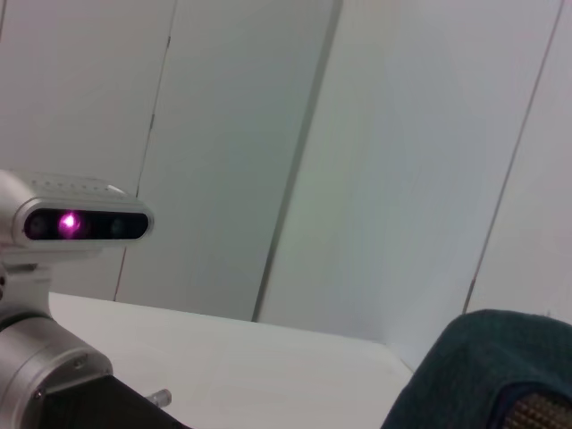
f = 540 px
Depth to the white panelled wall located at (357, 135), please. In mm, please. 866
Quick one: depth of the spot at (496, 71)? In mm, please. 581
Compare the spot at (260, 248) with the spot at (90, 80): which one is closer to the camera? spot at (90, 80)
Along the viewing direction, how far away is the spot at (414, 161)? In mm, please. 700
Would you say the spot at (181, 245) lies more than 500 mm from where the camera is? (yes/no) Yes.
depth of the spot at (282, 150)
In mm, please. 1113
